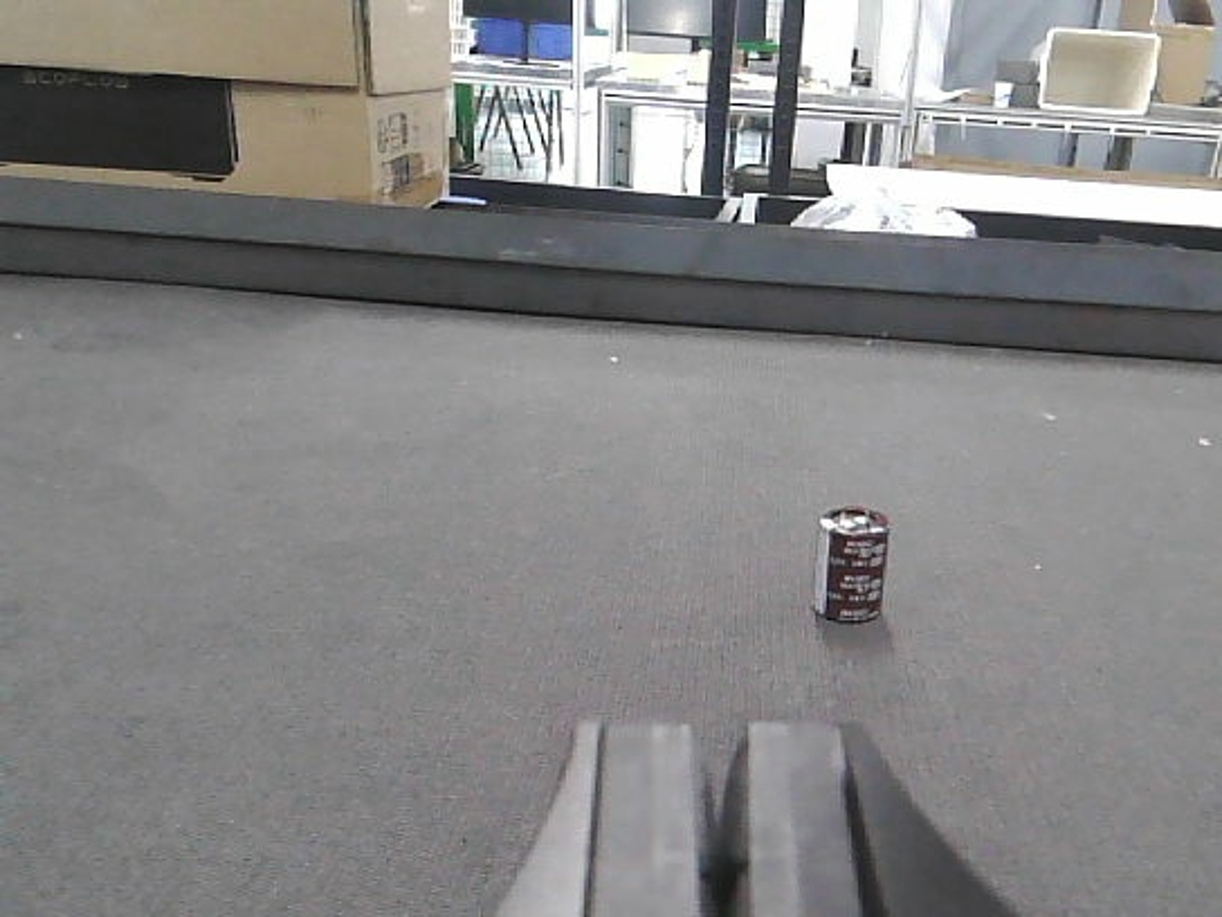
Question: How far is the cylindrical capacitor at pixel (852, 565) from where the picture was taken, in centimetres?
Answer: around 45.6 centimetres

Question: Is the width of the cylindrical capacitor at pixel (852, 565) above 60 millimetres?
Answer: nope

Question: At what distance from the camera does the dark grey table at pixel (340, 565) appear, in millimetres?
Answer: around 490 millimetres

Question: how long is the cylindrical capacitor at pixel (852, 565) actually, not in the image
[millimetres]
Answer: around 49 millimetres

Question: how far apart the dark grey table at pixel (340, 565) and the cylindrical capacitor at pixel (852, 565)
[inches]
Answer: around 8.8 inches

